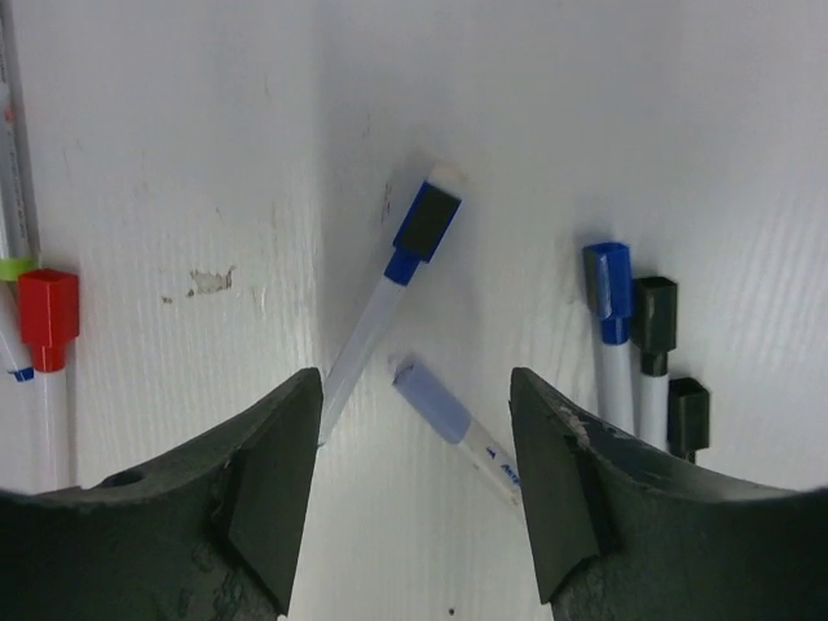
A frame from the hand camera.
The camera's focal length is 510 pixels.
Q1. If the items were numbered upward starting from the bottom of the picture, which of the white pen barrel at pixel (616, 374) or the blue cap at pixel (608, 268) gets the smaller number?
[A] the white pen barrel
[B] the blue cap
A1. [A] the white pen barrel

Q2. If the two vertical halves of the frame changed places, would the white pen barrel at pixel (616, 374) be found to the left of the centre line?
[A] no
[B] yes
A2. [B] yes

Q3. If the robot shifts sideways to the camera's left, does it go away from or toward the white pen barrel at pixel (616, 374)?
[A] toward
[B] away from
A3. [B] away from

